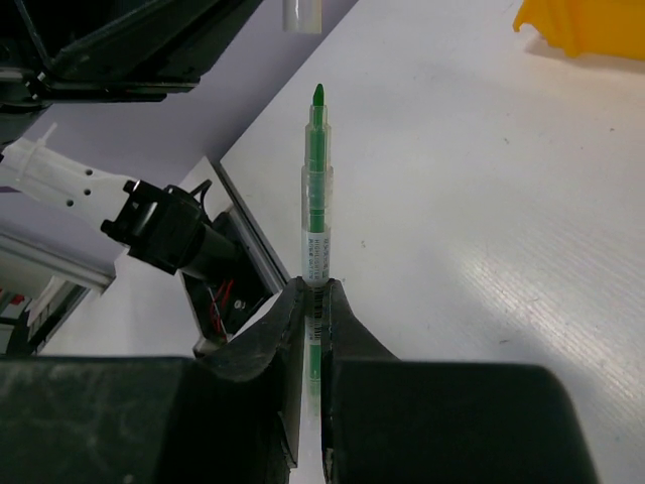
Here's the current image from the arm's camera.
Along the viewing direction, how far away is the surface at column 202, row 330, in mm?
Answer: about 489 mm
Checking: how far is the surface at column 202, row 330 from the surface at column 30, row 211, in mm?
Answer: about 391 mm
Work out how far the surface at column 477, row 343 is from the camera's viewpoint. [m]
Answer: about 0.281 m
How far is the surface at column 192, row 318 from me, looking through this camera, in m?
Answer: about 0.513 m
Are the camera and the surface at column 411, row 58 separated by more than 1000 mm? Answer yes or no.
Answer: no
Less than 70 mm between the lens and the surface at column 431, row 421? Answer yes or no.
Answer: yes
